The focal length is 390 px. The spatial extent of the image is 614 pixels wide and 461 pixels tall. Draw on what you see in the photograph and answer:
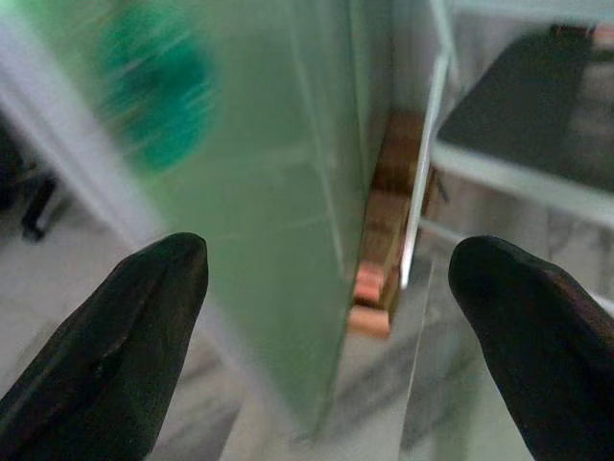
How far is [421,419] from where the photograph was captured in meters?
0.74

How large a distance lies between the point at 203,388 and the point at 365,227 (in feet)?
1.61

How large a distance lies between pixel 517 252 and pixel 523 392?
0.03 metres

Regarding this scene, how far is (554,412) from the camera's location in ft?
0.22

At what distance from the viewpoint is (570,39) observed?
0.80 m

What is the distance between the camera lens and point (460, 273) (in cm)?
9.7

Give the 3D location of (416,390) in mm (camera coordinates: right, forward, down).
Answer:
(206, 770, 314)

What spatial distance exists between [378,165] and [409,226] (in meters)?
0.18

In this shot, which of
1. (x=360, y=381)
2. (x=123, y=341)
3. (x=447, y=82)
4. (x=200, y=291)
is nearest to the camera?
(x=123, y=341)

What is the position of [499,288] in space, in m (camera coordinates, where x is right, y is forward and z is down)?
(0.039, 0.081, 0.012)

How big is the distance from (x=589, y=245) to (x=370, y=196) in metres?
0.51

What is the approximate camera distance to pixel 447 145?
0.63 m

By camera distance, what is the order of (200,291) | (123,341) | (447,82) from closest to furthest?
1. (123,341)
2. (200,291)
3. (447,82)

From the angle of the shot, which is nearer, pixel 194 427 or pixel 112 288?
pixel 112 288

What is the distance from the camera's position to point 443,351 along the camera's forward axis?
2.651 ft

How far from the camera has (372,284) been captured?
2.603ft

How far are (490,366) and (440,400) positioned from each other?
755mm

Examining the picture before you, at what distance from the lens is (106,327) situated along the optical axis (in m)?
0.06

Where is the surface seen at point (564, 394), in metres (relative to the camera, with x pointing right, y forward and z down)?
(0.041, 0.064, 0.027)

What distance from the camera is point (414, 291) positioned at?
906 mm

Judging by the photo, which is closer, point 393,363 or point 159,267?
point 159,267

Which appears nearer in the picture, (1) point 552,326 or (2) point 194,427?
(1) point 552,326

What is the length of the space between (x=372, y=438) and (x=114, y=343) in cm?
77.8
